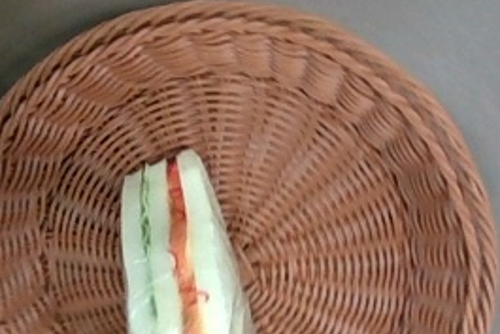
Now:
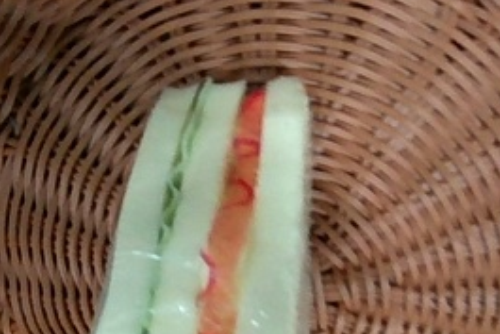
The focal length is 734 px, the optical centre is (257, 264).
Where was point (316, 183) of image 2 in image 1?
[221, 200]
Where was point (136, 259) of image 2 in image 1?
[137, 264]
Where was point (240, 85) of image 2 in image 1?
[163, 162]
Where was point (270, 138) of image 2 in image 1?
[186, 185]
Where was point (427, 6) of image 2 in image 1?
[247, 90]
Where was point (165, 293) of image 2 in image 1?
[155, 274]
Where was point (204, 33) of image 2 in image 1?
[137, 140]
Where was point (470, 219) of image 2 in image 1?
[312, 192]
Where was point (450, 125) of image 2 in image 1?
[281, 146]
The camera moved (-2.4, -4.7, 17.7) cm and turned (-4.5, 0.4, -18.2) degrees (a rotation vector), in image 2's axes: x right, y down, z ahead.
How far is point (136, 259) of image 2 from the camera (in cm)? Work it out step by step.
In image 1: (137, 264)
Lens distortion: small
With the camera's turn undone = (137, 264) rotated by (4.5, -0.4, 18.2) degrees = (146, 169)
Shift in y = 169 − 259 = -90 px
Pixels from centre = 169 − 264 = -95 px
Depth = (focal length × move down − pixels from centre × move ahead) ÷ shift = (734 × (-4.7) − (-95) × 17.7) ÷ (-90) = (-3449.8 − (-1681.5)) ÷ (-90) = -1768.3 ÷ (-90) = 19.6 cm
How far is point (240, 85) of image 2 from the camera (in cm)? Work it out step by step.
In image 1: (163, 162)
Lens distortion: small
With the camera's turn undone = (163, 162) rotated by (4.5, -0.4, 18.2) degrees = (203, 78)
Shift in x = 203 − 240 = -37 px
Pixels from centre = 203 − 257 = -54 px
Depth = (focal length × move right − pixels from centre × move ahead) ÷ shift = (734 × (-2.4) − (-54) × 17.7) ÷ (-37) = (-1761.6 − (-955.8)) ÷ (-37) = -805.8 ÷ (-37) = 21.8 cm
